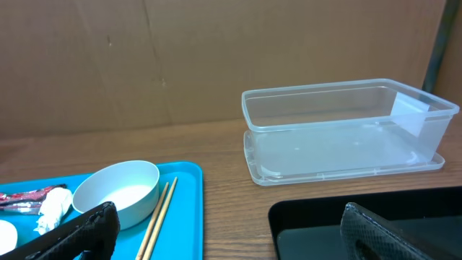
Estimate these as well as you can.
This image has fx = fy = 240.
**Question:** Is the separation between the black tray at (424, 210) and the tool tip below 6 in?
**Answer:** No.

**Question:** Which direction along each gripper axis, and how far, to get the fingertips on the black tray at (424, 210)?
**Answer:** 9.8 in right, 5.8 in down and 6.2 in forward.

